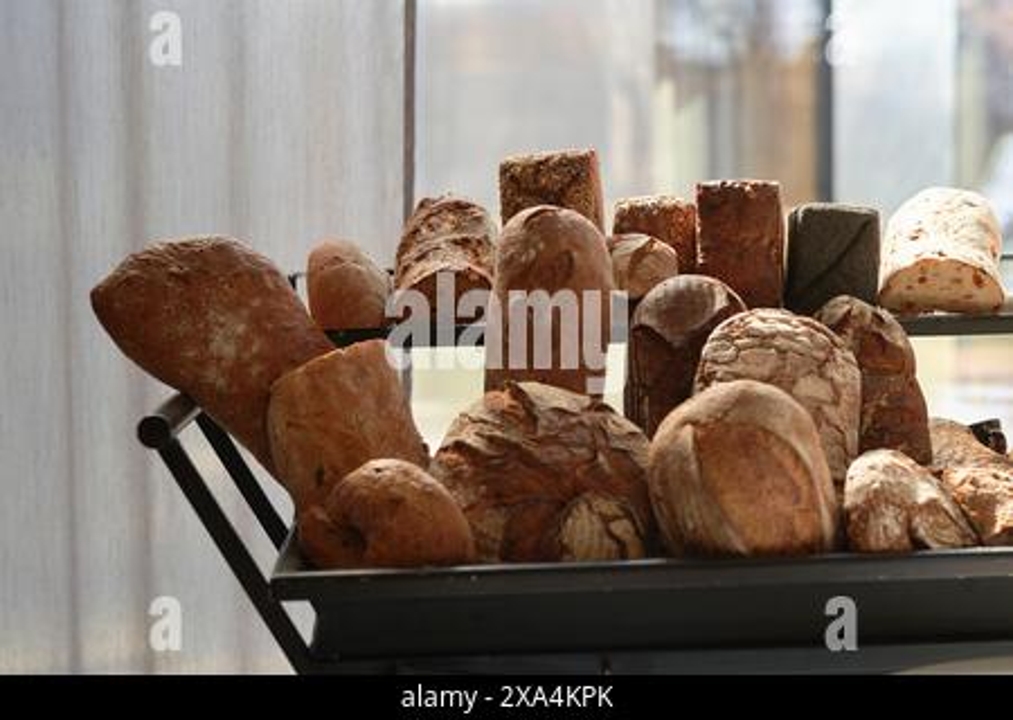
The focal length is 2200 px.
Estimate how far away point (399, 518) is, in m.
2.068
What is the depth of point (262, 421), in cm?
243.3
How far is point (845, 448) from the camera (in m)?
2.321
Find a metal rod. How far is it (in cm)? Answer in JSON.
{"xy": [239, 559], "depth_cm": 219.8}
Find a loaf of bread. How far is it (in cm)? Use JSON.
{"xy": [210, 327], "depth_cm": 240.3}
